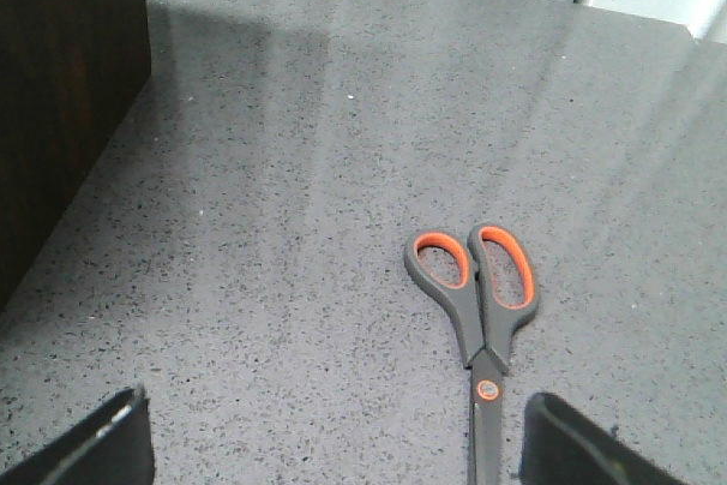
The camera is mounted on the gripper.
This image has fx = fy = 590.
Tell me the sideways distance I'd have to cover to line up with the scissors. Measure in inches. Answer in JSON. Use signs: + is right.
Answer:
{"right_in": 3.0}
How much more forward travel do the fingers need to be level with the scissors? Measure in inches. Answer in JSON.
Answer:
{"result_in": 7.4}
